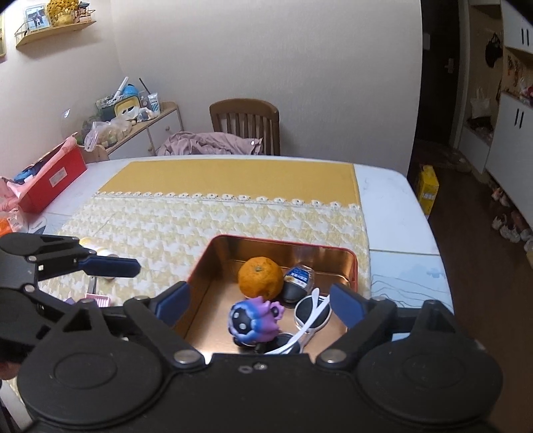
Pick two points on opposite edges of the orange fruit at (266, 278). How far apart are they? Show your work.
True size ≈ 5.2 cm
Edge pixels: (237, 274), (283, 281)
Size in the image = √((283 − 237)² + (281 − 274)²) = 47 px
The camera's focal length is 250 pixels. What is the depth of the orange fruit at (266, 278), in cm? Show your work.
Depth = focal length × true size ÷ size in the image = 250 × 5.2 ÷ 47 = 27.7 cm
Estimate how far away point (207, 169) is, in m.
0.600
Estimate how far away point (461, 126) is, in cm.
193.9
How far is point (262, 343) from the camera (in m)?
0.235
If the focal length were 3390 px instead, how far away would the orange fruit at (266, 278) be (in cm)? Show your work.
Depth = focal length × true size ÷ size in the image = 3390 × 5.2 ÷ 47 = 375.1 cm
